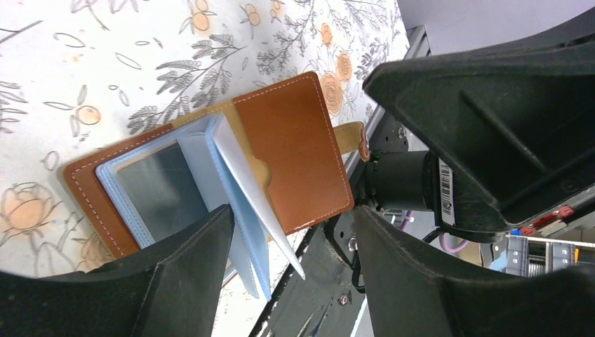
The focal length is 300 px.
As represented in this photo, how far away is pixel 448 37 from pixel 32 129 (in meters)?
0.552

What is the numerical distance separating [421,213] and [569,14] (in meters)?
0.321

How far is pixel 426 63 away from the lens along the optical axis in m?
0.111

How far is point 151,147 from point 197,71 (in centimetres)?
6.6

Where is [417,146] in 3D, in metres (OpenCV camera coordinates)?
(0.168, -0.036, 0.425)

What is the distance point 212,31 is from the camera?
0.191 meters

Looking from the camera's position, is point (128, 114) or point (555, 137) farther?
point (128, 114)

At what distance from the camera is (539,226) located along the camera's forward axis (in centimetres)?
12.4

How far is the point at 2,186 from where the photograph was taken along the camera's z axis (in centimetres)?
11.8

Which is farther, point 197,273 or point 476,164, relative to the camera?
point 476,164

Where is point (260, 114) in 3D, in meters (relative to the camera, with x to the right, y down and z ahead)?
(-0.024, -0.036, 0.189)

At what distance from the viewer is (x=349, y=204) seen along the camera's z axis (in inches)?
8.76

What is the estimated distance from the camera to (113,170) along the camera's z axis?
0.439 feet

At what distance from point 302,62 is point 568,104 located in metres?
0.190

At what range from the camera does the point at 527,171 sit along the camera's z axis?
12.4cm

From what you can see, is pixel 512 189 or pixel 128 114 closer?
pixel 512 189

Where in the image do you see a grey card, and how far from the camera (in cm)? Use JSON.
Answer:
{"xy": [158, 184], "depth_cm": 14.3}

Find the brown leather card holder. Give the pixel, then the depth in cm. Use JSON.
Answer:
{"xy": [295, 148], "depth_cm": 19.9}

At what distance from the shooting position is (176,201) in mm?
150
